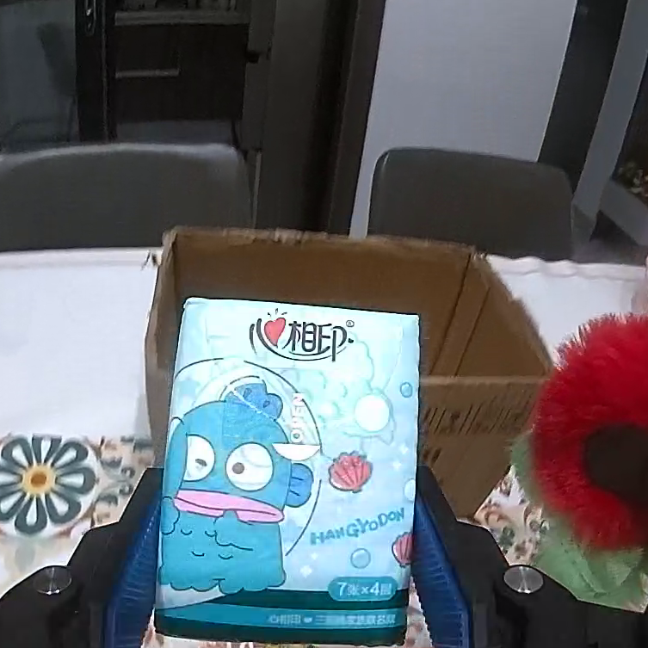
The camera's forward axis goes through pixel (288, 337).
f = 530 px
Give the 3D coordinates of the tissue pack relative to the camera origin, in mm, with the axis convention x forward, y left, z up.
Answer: (100, -1, -24)
